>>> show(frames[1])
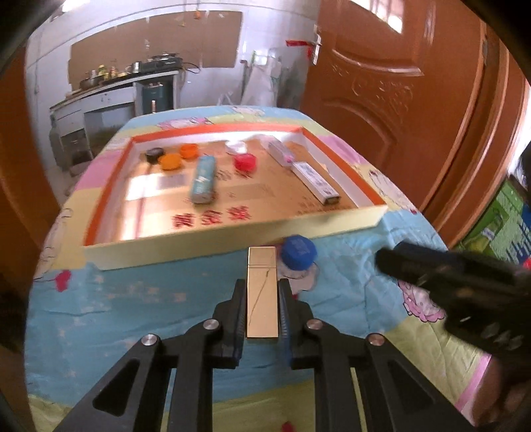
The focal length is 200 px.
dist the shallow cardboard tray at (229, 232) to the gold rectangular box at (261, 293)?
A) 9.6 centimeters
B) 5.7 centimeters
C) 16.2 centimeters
B
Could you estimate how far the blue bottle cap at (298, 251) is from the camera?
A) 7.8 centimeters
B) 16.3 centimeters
B
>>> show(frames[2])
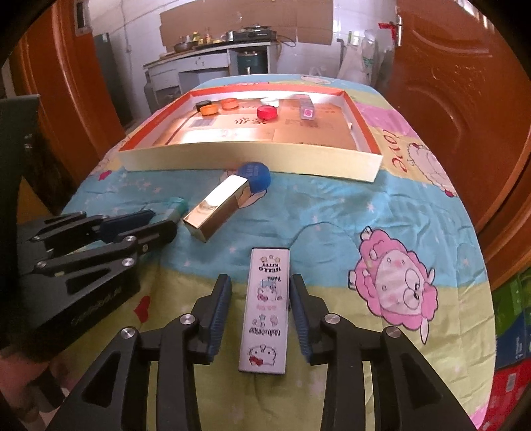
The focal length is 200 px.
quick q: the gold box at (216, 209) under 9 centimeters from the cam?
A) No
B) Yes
A
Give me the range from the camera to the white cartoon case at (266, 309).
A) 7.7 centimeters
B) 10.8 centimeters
B
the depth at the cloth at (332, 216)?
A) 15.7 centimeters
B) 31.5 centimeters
A
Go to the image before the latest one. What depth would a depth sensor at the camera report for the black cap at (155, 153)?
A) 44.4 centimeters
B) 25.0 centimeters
B
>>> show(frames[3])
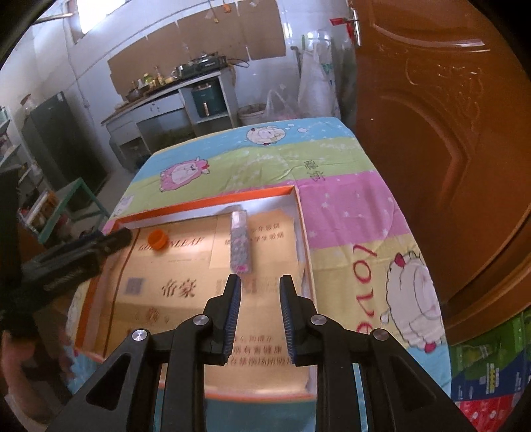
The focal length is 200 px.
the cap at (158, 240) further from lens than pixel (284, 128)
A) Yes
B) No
B
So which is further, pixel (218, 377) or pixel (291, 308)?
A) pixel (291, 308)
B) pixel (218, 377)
B
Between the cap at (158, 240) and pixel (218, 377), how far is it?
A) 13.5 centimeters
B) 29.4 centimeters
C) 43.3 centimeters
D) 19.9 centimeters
D
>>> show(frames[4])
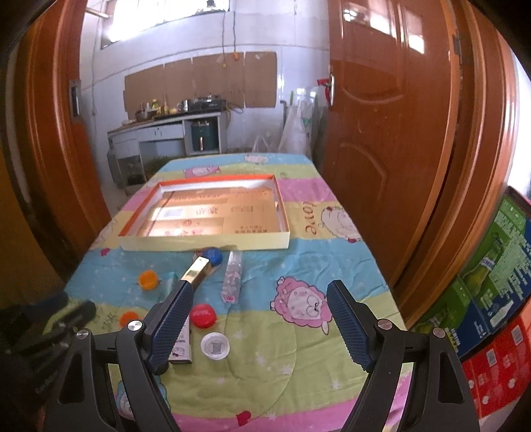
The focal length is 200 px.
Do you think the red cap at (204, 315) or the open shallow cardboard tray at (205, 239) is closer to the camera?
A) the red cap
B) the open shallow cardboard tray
A
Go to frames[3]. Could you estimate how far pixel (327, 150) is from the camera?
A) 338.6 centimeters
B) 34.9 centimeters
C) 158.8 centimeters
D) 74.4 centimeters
B
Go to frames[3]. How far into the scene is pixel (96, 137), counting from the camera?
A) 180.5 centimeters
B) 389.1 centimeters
A
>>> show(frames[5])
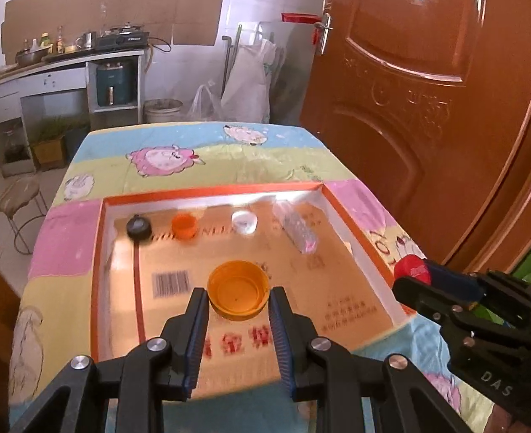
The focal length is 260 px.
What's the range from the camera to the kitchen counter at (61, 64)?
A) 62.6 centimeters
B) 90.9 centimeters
B
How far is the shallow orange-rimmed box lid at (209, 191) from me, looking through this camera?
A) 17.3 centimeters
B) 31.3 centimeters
B
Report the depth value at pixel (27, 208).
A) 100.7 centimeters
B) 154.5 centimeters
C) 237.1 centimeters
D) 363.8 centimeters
A
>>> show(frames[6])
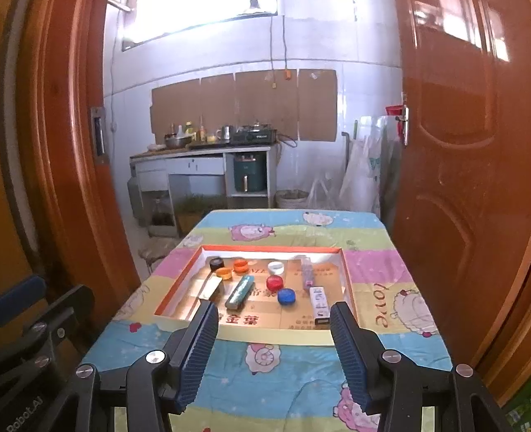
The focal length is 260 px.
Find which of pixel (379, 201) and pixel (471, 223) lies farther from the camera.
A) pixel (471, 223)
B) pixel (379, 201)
B
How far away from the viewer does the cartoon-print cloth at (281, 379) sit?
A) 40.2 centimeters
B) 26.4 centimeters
B
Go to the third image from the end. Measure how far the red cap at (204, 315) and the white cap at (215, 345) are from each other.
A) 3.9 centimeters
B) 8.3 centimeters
A
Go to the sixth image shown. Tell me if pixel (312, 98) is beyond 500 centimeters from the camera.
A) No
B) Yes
A
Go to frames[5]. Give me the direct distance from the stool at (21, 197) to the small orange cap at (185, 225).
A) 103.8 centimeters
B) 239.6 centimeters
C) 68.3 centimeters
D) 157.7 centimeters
A
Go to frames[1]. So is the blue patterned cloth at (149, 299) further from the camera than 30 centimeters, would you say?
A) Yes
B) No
B
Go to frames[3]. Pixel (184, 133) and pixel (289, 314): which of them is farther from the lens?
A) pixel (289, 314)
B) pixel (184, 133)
B
